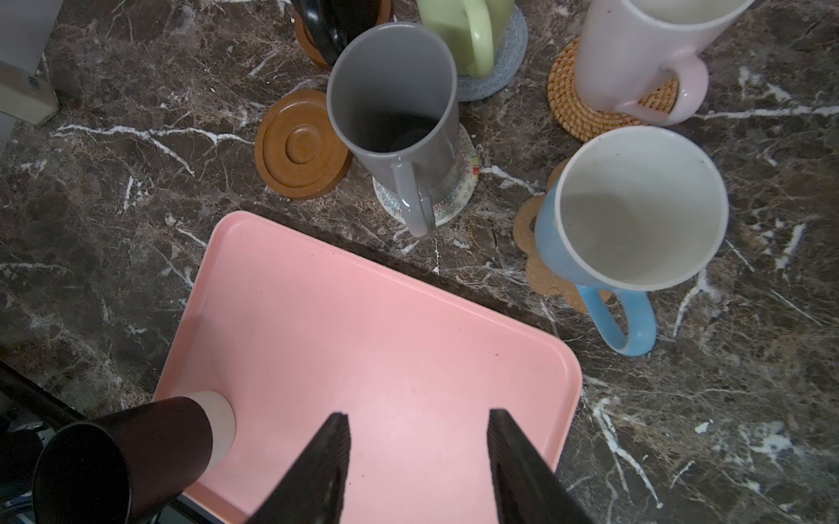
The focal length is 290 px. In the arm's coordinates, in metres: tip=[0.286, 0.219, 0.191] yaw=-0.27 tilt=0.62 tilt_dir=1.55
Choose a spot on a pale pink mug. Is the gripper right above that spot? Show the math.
Pale pink mug: pixel (642, 40)
Spot straight below the gripper: (454, 346)
Error right in the picture ≈ 0.121 m
Error up in the picture ≈ 0.183 m
Picture right, in the arm's axes = (cos(yaw), sin(yaw)) = (cos(-0.27), sin(-0.27)) = (0.964, -0.267)
Picture up, in the arm's axes = (-sin(yaw), cos(yaw)) = (0.267, 0.964)
Move = error right · picture right + error up · picture up = 0.121 · (0.964, -0.267) + 0.183 · (0.267, 0.964) = (0.166, 0.144) m
Target = tip + move = (0.286, 0.219) + (0.166, 0.144) = (0.452, 0.363) m
Distance to move = √(0.166² + 0.144²) = 0.220 m
Lined up (within 0.02 m)? 0.220 ≥ 0.02, so no
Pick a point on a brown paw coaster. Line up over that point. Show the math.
Brown paw coaster: pixel (546, 282)
Spot straight below the gripper: (454, 346)
Error right in the picture ≈ 0.082 m
Error up in the picture ≈ 0.054 m
Picture right, in the arm's axes = (cos(yaw), sin(yaw)) = (cos(-0.27), sin(-0.27)) = (0.964, -0.267)
Picture up, in the arm's axes = (-sin(yaw), cos(yaw)) = (0.267, 0.964)
Move = error right · picture right + error up · picture up = 0.082 · (0.964, -0.267) + 0.054 · (0.267, 0.964) = (0.093, 0.030) m
Target = tip + move = (0.286, 0.219) + (0.093, 0.030) = (0.379, 0.249) m
Distance to move = √(0.093² + 0.030²) = 0.098 m
Already lined up (within 0.02 m)? 0.098 ≥ 0.02, so no
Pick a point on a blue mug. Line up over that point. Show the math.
Blue mug: pixel (665, 226)
Spot straight below the gripper: (454, 346)
Error right in the picture ≈ 0.135 m
Error up in the picture ≈ 0.081 m
Picture right, in the arm's axes = (cos(yaw), sin(yaw)) = (cos(-0.27), sin(-0.27)) = (0.964, -0.267)
Picture up, in the arm's axes = (-sin(yaw), cos(yaw)) = (0.267, 0.964)
Move = error right · picture right + error up · picture up = 0.135 · (0.964, -0.267) + 0.081 · (0.267, 0.964) = (0.152, 0.042) m
Target = tip + move = (0.286, 0.219) + (0.152, 0.042) = (0.438, 0.261) m
Distance to move = √(0.152² + 0.042²) = 0.158 m
Already lined up (within 0.02 m)? 0.158 ≥ 0.02, so no
